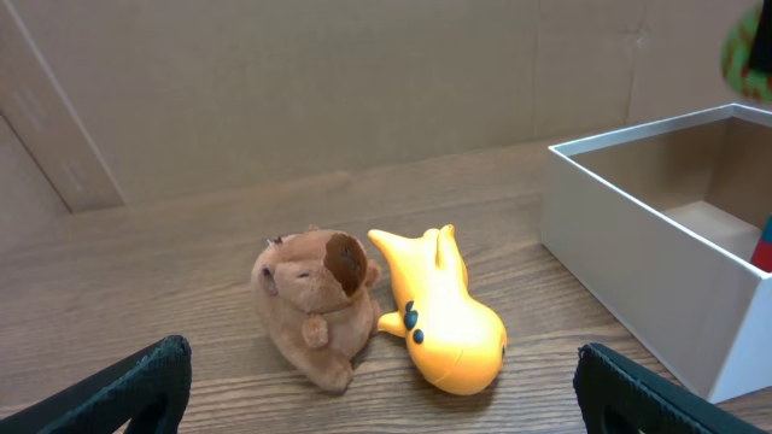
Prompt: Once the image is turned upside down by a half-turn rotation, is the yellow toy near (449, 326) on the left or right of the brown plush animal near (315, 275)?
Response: Left

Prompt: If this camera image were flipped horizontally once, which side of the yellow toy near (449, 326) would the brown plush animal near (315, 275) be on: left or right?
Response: Right

